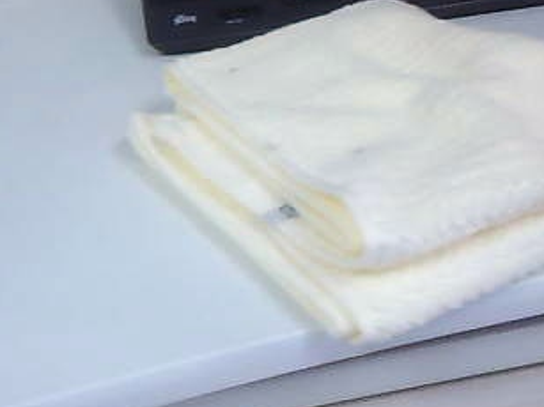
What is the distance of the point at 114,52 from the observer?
486 mm

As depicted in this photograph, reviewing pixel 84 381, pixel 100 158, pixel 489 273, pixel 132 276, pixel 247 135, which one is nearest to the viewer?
pixel 84 381

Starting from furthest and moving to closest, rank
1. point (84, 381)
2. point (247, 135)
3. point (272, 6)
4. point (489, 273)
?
point (272, 6)
point (247, 135)
point (489, 273)
point (84, 381)

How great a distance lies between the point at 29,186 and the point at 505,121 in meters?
0.20

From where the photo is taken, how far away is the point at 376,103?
0.34 metres

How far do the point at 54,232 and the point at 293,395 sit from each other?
0.12 m

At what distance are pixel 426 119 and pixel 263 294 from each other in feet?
0.31

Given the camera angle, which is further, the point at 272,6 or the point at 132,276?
the point at 272,6

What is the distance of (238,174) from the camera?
31.9cm

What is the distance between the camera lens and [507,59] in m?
0.34

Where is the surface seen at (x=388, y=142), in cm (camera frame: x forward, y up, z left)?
(30.7, 2.3, -4.4)

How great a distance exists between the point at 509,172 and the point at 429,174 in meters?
0.03

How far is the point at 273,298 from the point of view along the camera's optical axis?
0.932 ft

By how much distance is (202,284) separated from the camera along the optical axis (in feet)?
0.96

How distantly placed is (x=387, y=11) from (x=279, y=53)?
6.1 cm

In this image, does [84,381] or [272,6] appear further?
[272,6]

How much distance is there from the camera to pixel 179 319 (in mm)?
276

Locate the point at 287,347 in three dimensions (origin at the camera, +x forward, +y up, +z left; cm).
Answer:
(26.8, -4.8, -0.5)

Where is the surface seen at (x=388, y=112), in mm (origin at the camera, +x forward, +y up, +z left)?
(329, 37, -47)

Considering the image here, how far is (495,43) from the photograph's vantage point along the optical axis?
1.174ft

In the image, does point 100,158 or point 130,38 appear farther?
point 130,38

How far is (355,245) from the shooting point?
0.837 ft

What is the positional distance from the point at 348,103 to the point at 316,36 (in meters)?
0.07
